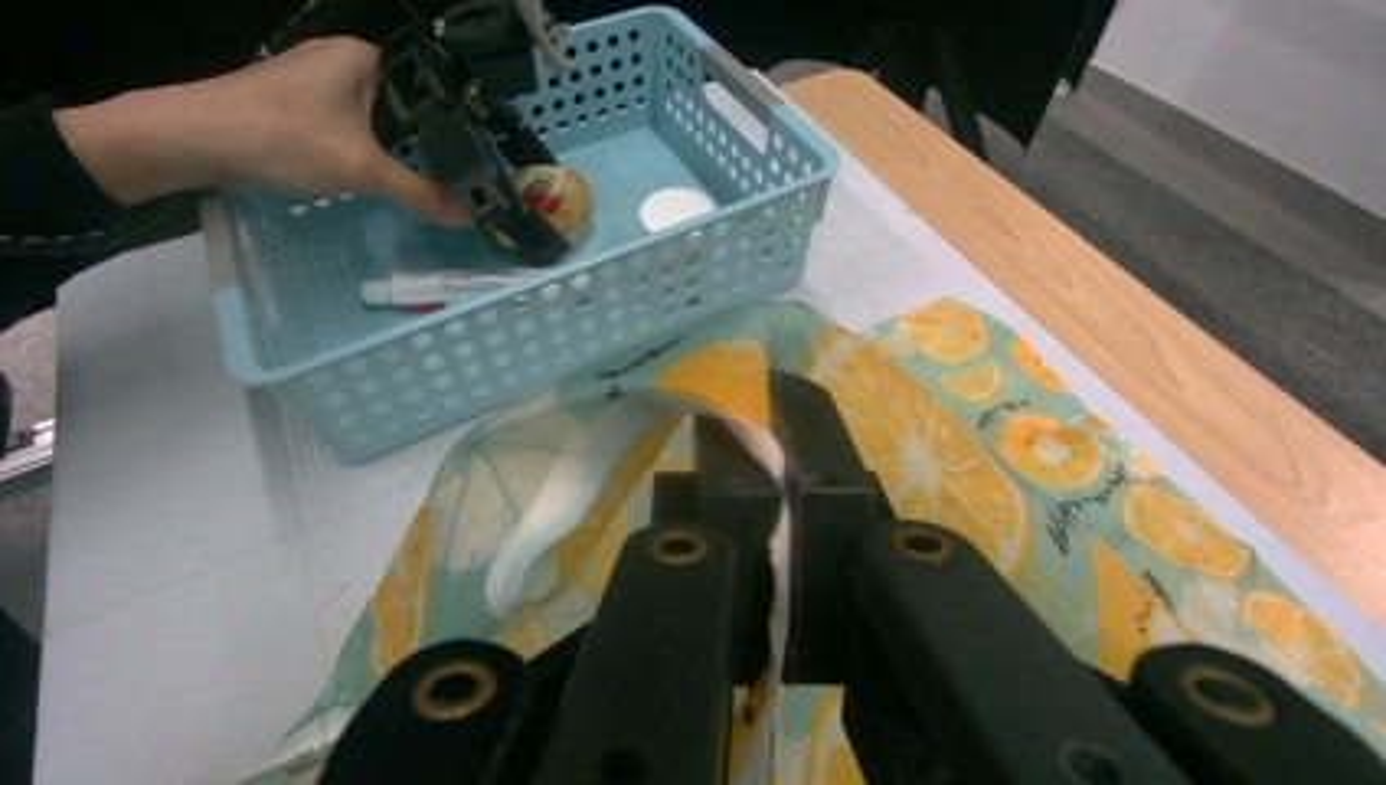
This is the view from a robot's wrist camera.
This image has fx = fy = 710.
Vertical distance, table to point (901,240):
0.015 m
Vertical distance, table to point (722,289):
0.036 m
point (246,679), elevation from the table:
0.000 m
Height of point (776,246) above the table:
0.055 m
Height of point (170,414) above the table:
0.000 m
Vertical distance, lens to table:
0.303 m
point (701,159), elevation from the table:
0.026 m
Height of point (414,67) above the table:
0.134 m
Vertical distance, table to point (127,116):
0.135 m
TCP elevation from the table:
0.211 m
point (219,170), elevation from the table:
0.108 m
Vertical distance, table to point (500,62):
0.132 m
